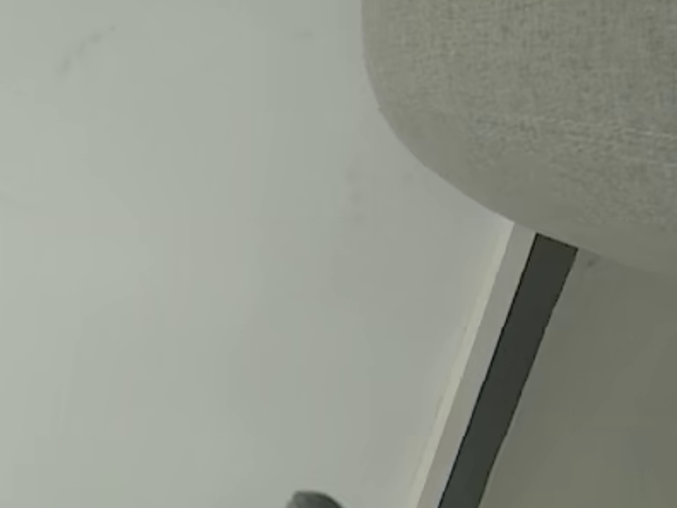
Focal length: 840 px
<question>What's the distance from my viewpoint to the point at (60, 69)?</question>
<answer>approx. 0.600 m</answer>
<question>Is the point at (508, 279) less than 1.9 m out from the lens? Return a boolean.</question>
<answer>true</answer>
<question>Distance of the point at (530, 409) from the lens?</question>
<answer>approx. 0.788 m</answer>
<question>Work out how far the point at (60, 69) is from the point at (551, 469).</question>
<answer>approx. 0.510 m</answer>
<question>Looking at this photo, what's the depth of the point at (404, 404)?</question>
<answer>approx. 0.765 m</answer>
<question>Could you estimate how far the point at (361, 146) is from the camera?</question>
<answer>approx. 0.696 m</answer>
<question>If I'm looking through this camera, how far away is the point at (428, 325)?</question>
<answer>approx. 0.754 m</answer>
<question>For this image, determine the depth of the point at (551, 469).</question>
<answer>approx. 0.748 m</answer>
